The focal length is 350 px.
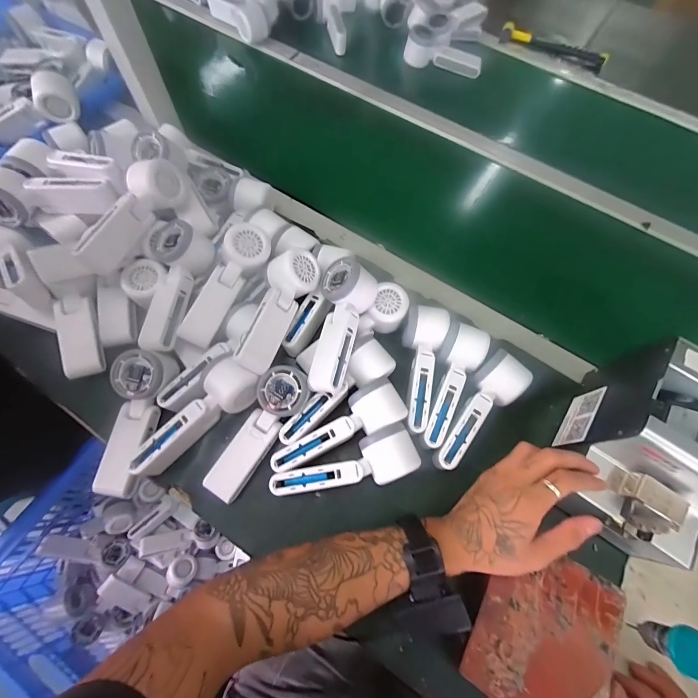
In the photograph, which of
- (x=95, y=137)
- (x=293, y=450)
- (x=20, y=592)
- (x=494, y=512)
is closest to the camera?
(x=494, y=512)

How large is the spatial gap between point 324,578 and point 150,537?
63.9 centimetres

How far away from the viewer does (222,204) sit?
0.511m

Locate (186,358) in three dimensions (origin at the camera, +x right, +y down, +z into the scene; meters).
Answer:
(-0.200, 0.011, 0.427)

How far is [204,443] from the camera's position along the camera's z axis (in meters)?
0.426

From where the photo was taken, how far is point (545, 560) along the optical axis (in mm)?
315

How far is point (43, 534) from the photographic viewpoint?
2.277ft

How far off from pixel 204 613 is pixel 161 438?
6.85 inches

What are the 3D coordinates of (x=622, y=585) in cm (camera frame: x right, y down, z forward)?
(30.4, 26.3, 38.6)

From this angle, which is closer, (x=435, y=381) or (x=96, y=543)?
(x=435, y=381)

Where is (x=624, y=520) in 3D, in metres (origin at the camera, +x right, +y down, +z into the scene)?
(0.268, 0.167, 0.338)

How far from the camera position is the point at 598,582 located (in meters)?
0.349

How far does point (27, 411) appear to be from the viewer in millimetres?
641

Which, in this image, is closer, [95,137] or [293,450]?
[293,450]

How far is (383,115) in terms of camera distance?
740mm

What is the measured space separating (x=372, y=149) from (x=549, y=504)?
76.5 centimetres

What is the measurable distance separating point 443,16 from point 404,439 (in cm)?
88.3

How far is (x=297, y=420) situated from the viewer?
1.317 ft

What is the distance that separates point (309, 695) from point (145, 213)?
0.649 metres

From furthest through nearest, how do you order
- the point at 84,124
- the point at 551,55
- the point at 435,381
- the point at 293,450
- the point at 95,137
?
the point at 551,55 → the point at 84,124 → the point at 95,137 → the point at 435,381 → the point at 293,450

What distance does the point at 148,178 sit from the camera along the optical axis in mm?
427

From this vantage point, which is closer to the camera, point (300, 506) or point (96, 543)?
point (300, 506)

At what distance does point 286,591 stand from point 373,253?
44.8 cm
